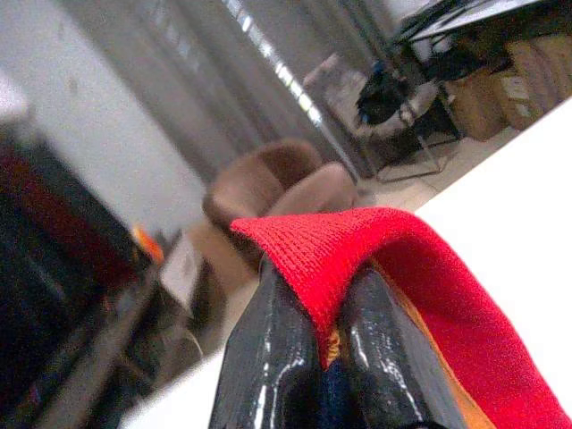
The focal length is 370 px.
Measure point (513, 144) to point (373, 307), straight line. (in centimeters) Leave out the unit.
61.3

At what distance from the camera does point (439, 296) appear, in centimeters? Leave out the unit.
10.5

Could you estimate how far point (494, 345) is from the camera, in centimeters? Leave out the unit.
10.6

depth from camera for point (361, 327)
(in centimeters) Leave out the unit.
6.0

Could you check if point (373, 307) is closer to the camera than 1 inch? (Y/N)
N.

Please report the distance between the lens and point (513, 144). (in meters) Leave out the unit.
0.562

